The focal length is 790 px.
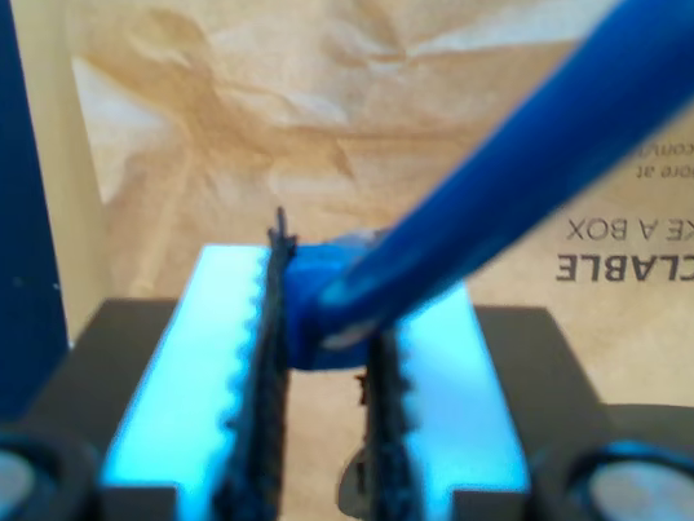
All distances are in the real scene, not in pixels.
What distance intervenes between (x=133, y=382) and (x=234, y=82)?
0.20m

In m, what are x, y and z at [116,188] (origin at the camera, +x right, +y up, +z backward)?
(-0.085, 0.027, -0.292)

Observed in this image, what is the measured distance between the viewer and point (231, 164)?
28.7 centimetres

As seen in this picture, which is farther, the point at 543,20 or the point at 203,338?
the point at 543,20

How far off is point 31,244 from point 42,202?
0.02 metres

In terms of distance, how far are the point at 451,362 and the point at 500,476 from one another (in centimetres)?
1.8

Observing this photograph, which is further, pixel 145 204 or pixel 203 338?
pixel 145 204

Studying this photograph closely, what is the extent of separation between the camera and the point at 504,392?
80 millimetres

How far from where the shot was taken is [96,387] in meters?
0.08

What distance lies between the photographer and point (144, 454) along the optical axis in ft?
0.23

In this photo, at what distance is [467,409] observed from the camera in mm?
77

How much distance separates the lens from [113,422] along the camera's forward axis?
74 mm

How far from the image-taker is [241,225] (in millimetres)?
292

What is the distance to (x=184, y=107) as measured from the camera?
280mm

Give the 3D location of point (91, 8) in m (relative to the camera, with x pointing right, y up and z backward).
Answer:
(-0.087, 0.086, -0.272)

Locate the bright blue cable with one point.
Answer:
[544, 136]

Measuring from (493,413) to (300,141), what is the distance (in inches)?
8.42
